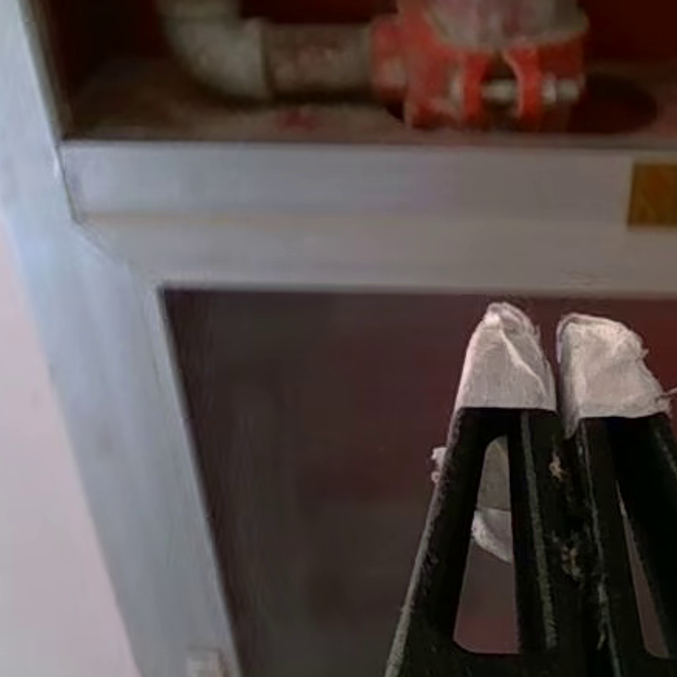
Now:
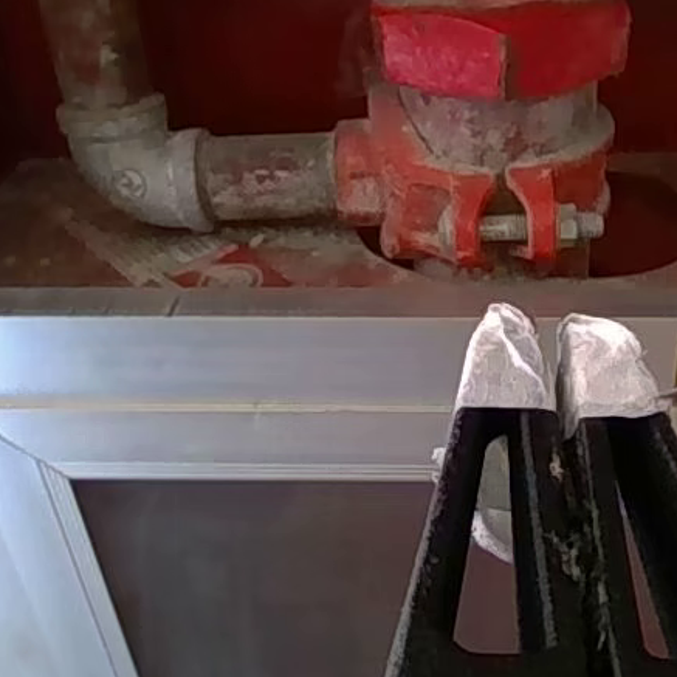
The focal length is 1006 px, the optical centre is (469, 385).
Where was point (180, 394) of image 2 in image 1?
[249, 212]
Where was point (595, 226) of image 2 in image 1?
[572, 92]
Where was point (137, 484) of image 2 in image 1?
[210, 292]
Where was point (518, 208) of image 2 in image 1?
[511, 75]
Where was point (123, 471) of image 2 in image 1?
[200, 280]
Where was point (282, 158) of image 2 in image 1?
[330, 41]
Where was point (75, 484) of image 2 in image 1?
[160, 290]
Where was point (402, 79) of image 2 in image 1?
out of view
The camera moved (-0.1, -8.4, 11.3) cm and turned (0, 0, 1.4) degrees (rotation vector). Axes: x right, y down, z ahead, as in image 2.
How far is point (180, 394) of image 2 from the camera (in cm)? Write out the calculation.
In image 1: (249, 212)
Lens distortion: small
With the camera's turn undone = (249, 212) rotated by (0, 0, -1.4) degrees = (245, 217)
Disparity in y = 217 - 394 = -177 px
Pixels from centre = 217 - 385 = -168 px
Depth = (focal length * move down - pixels from centre * move ahead) / disparity = (1006 * (-8.4) - (-168) * 11.3) / (-177) = (-8450.4 - (-1898.4)) / (-177) = -6552 / (-177) = 37.0 cm
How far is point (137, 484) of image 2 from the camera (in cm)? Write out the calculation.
In image 1: (210, 292)
Lens distortion: small
With the camera's turn undone = (210, 292) rotated by (0, 0, -1.4) degrees = (208, 298)
Disparity in y = 298 - 484 = -186 px
Pixels from centre = 298 - 385 = -87 px
Depth = (focal length * move down - pixels from centre * move ahead) / disparity = (1006 * (-8.4) - (-87) * 11.3) / (-186) = (-8450.4 - (-983.1)) / (-186) = -7467.3 / (-186) = 40.1 cm
